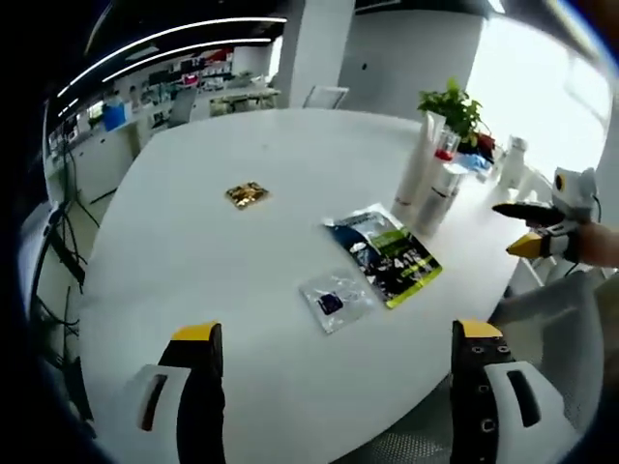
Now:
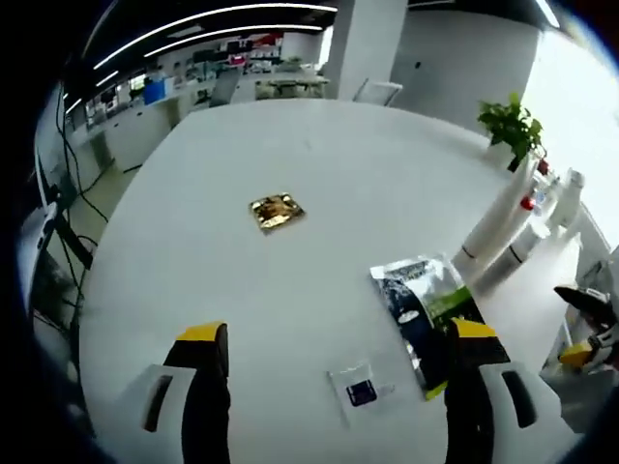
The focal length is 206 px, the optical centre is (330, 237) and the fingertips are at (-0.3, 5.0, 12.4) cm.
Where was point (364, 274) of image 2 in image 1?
[318, 224]
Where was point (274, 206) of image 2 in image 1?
[245, 191]
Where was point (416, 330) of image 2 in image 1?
[366, 256]
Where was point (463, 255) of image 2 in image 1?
[398, 205]
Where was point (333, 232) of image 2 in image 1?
[292, 202]
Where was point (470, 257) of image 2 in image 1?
[404, 205]
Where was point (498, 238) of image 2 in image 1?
[423, 184]
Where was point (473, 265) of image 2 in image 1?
[409, 211]
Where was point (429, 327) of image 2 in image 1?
[377, 254]
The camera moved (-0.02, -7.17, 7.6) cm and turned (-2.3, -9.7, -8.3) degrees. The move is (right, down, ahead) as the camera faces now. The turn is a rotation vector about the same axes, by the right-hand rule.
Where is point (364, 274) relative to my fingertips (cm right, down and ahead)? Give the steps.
Same point in image 1: (318, 224)
Lens distortion: small
Corrected for the turn = (318, 224) rotated by (2.3, 9.7, 8.3) degrees = (356, 217)
Parallax in y = 217 - 274 = -57 px
Pixels from centre = 217 - 237 = -20 px
Depth = (focal length * move down - pixels from centre * move ahead) / parallax = (206 * (-7.17) - (-20) * 7.6) / (-57) = (-1477.02 - (-152)) / (-57) = -1325.02 / (-57) = 23.2 cm
Right of the camera = (x - centre x) * depth / focal length = (364 - 330) * 23.2 / 206 = 3.8 cm
Down from the camera = (y - centre y) * depth / focal length = (274 - 237) * 23.2 / 206 = 4.2 cm
Offset = (right, down, depth) - fingertips = (3.8, 4.2, 23.2) - (-0.3, 5.0, 12.4) = (4.1, -0.8, 10.8) cm
If I closed now, would that point be between the fingertips? no
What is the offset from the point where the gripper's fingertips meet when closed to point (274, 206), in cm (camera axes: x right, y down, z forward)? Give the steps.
Same point in image 1: (245, 191)
Lens distortion: too large to triangulate
Depth by eye ~ 27.8 cm
Right of the camera ~ -7.8 cm
Down from the camera ~ -4.4 cm
Offset = (right, down, depth) - fingertips = (-7.8, -4.4, 27.8) - (-0.3, 5.0, 12.4) = (-7.5, -9.4, 15.4) cm
If I closed now, would that point be between the fingertips? no
